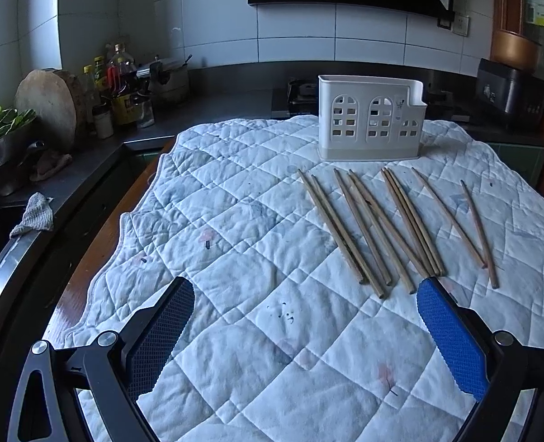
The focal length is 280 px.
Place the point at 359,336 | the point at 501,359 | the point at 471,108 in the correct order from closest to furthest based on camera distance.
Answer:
the point at 501,359, the point at 359,336, the point at 471,108

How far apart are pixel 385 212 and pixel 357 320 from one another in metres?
0.170

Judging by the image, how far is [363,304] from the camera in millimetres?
242

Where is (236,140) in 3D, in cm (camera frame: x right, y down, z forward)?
(-7.9, -17.0, 57.7)

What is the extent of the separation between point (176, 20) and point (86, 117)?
0.612 m

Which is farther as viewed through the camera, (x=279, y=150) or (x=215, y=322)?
(x=279, y=150)

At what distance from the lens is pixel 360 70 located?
40.62 inches

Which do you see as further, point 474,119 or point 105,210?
point 474,119

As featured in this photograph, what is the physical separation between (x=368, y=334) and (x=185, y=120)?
800 millimetres

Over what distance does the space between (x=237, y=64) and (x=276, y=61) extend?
0.165 m

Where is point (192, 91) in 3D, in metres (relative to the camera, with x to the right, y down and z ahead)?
(-0.361, -0.555, 1.091)

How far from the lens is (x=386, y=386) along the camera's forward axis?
174 mm

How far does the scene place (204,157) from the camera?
51.3cm

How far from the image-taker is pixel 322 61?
101.9 cm

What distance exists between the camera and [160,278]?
28.5 cm

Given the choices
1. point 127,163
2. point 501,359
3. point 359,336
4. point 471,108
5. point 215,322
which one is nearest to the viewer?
point 501,359

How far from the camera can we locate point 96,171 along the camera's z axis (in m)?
0.597

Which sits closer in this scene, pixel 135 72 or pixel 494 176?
pixel 494 176

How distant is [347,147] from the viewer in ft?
1.487

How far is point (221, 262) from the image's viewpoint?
29.8 centimetres

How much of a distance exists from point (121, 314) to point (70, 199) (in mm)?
404

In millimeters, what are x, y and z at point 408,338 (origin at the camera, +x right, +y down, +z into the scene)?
(113, 104, 204)

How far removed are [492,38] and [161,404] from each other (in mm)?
1730
